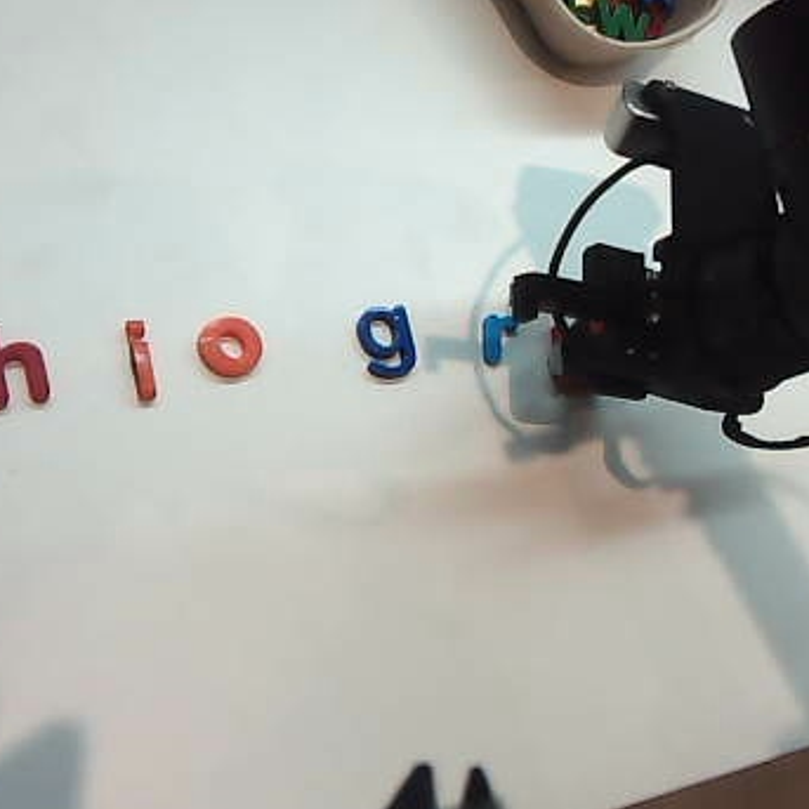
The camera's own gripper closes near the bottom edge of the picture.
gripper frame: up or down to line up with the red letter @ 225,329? Down
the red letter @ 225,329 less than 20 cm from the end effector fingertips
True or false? False
